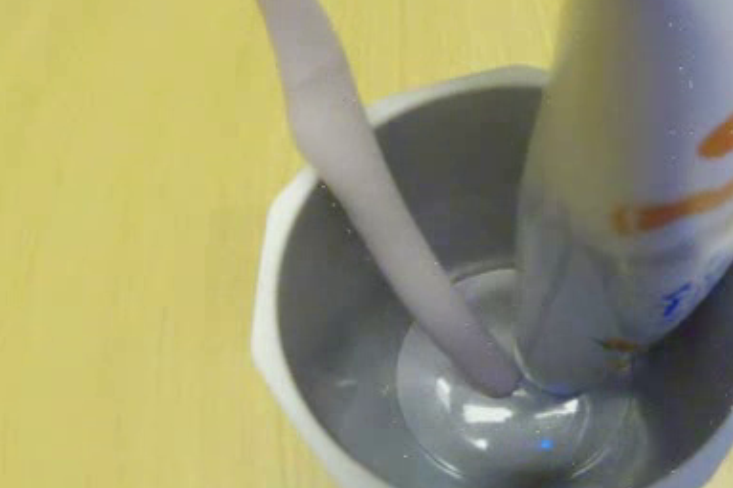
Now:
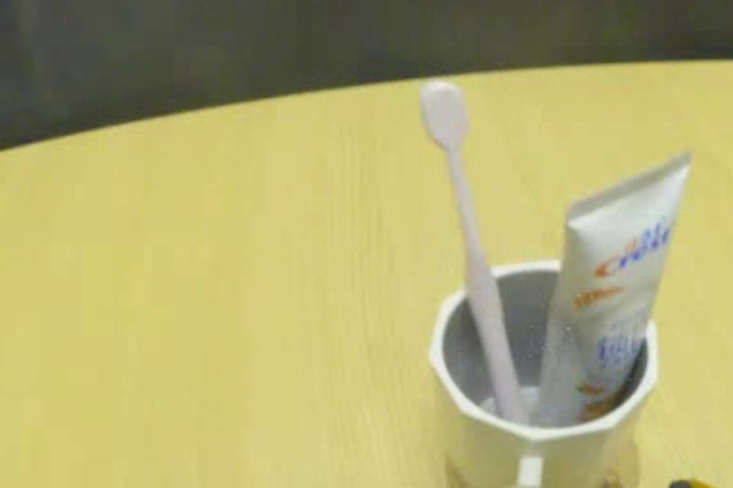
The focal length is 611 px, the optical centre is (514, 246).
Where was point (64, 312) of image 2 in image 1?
[150, 142]
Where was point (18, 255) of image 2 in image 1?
[72, 69]
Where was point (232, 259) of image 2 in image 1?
[438, 56]
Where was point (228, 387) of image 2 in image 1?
hidden
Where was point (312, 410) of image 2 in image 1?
hidden
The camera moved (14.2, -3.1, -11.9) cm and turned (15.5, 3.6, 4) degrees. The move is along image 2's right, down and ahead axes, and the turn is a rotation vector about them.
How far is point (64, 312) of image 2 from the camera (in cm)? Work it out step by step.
Same point in image 1: (150, 142)
Lens distortion: too large to triangulate
Depth ~ 35.0 cm
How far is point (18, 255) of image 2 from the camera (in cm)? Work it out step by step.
Same point in image 1: (72, 69)
Lens distortion: too large to triangulate
Depth ~ 39.0 cm
